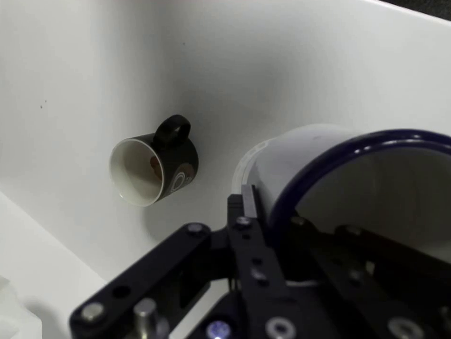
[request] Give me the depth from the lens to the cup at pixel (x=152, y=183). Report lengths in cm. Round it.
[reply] 48 centimeters
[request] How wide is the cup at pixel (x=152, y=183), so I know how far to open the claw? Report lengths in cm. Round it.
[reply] 8 centimeters
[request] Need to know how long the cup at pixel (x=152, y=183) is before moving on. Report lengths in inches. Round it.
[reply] 5 inches
